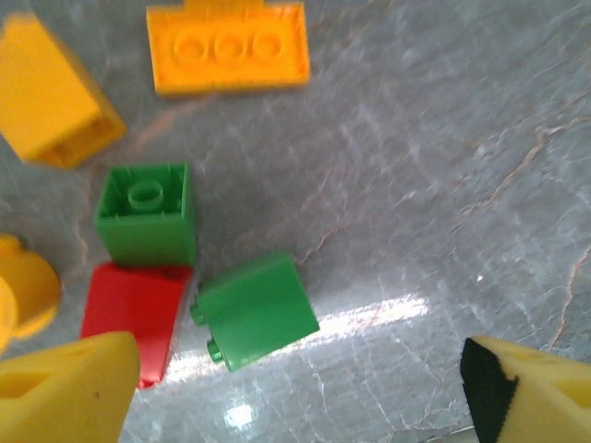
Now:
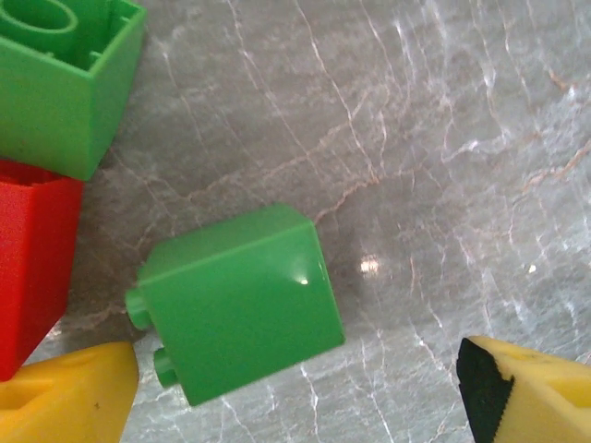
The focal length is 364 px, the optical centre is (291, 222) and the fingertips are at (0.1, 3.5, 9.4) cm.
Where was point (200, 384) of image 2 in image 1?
[234, 358]
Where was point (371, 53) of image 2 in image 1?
[328, 147]
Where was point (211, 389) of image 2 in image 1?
[240, 361]
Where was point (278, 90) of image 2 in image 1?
[271, 179]
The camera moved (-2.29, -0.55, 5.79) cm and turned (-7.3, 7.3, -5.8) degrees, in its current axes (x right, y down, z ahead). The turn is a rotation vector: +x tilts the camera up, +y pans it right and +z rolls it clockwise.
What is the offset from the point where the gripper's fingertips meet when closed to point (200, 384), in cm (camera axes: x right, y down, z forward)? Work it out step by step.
In image 1: (234, 358)
Lens distortion: small
Without the rotation = (234, 358) rotated by (7.3, -7.3, 5.8) degrees = (177, 302)
Disparity in y = 302 − 384 = -82 px
Pixels from centre = 302 − 222 = 80 px
Depth = (focal length × move down − pixels from centre × move ahead) ÷ disparity = (364 × (-0.55) − 80 × 5.79) ÷ (-82) = (-200.2 − 463.2) ÷ (-82) = -663.4 ÷ (-82) = 8.1 cm
Right of the camera = (x − centre x) × depth ÷ focal length = (200 − 291) × 8.1 ÷ 364 = -2.0 cm
Down from the camera = (y − centre y) × depth ÷ focal length = (384 − 222) × 8.1 ÷ 364 = 3.6 cm
From the fingertips = (right, down, depth) − fingertips = (-2.0, 3.6, 8.1) − (0.1, 3.5, 9.4) = (-2.1, 0.1, -1.3) cm
Is that point where the fingertips would close? maybe
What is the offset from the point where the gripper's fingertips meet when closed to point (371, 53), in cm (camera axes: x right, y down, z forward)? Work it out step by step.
In image 1: (328, 147)
Lens distortion: small
Without the rotation = (328, 147) rotated by (7.3, -7.3, 5.8) degrees = (292, 100)
Disparity in x = 292 − 371 = -79 px
Pixels from centre = 292 − 291 = 1 px
Depth = (focal length × move right − pixels from centre × move ahead) ÷ disparity = (364 × (-2.29) − 1 × 5.79) ÷ (-79) = (-833.56 − 5.79) ÷ (-79) = -839.35 ÷ (-79) = 10.6 cm
Right of the camera = (x − centre x) × depth ÷ focal length = (371 − 291) × 10.6 ÷ 364 = 2.3 cm
Down from the camera = (y − centre y) × depth ÷ focal length = (53 − 222) × 10.6 ÷ 364 = -4.9 cm
From the fingertips = (right, down, depth) − fingertips = (2.3, -4.9, 10.6) − (0.1, 3.5, 9.4) = (2.2, -8.4, 1.2) cm
Is that point where the fingertips would close? no
